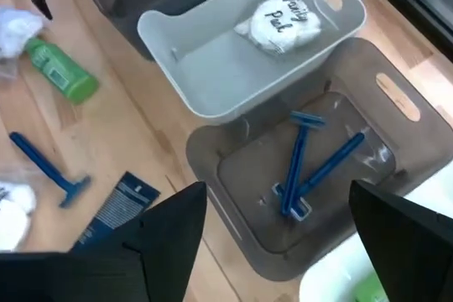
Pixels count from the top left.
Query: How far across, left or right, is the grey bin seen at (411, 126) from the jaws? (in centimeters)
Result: right: 13.4 centimeters
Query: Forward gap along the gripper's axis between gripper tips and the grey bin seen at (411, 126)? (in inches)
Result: approximately 6.1 inches
